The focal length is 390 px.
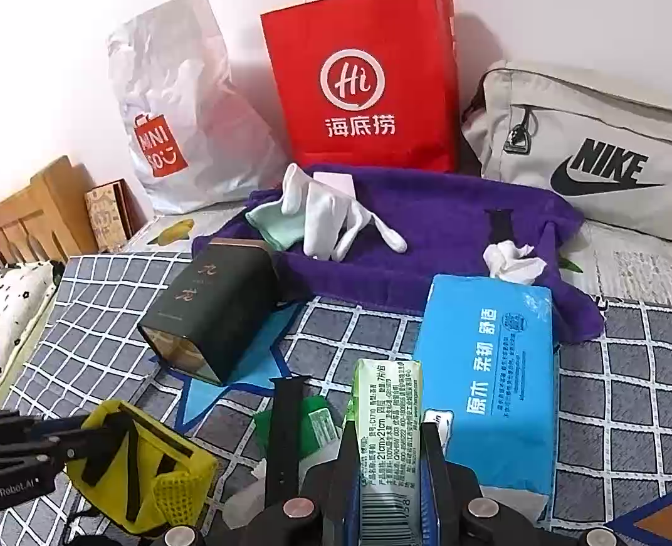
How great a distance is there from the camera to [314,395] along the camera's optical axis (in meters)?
0.279

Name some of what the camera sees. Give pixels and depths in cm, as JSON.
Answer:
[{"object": "purple towel", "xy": [445, 229], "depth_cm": 41.5}]

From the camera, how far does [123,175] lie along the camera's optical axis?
0.854 metres

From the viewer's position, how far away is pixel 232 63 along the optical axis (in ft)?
1.982

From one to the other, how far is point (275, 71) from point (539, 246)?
0.406 metres

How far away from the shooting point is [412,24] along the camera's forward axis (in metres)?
0.381

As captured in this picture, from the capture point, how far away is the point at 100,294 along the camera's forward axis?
1.526ft

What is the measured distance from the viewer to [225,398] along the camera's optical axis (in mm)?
289

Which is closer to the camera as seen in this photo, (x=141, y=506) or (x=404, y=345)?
(x=141, y=506)

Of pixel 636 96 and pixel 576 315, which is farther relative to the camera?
pixel 636 96

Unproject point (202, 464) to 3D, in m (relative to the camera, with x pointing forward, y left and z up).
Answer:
(0.191, 0.080, -0.105)

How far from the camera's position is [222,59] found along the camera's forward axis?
0.474 m

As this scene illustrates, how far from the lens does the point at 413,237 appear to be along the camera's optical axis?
0.411 m

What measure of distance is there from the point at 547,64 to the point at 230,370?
0.484m

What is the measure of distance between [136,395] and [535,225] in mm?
425

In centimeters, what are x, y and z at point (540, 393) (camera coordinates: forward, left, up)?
(17.9, -10.9, -6.3)

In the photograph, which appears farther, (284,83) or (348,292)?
(284,83)

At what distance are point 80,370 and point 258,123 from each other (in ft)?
1.331
